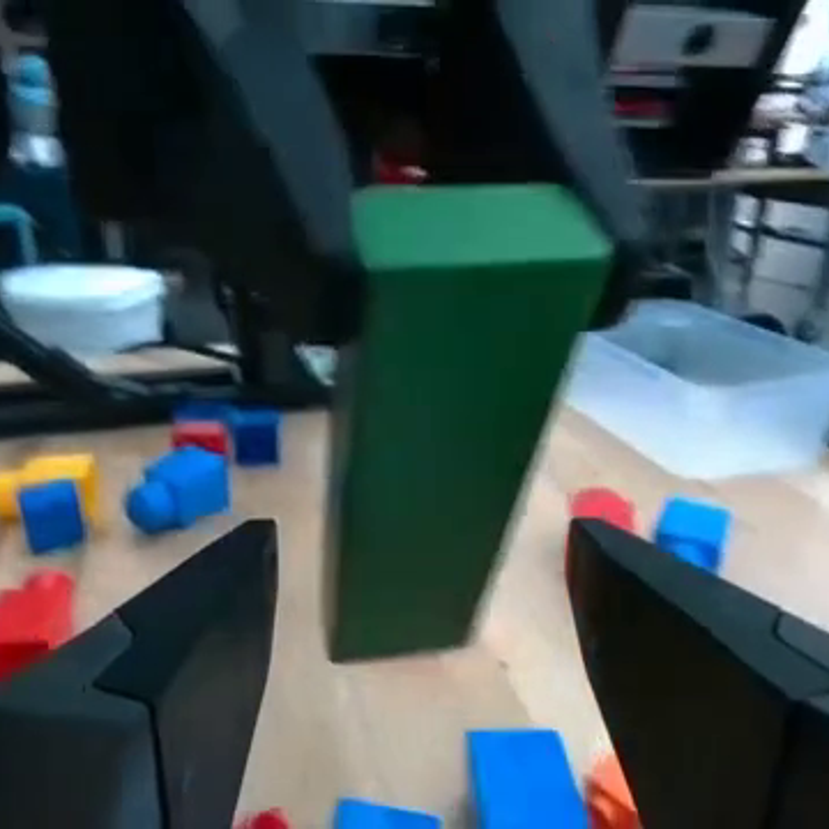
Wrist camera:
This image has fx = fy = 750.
If the gripper swept sideways toward the blue cube at (694, 526), which of its sides, right or left, would the gripper reach last, as seen from the camera?
A) left
B) right
B
Sweeping a vertical line from the image's left edge toward its right, would it reach the small blue block at (523, 786) before the blue square block at (49, 503)?
A) yes
B) no
B
If a person has spotted the blue cube at (694, 526), is looking leftward in the picture the right advice for finding the blue square block at (49, 503)?
A) yes
B) no
A
Which direction in the picture, left or right, would the small blue block at (523, 786) travel if it were pushed directly away from the gripper?
A) right
B) left
A
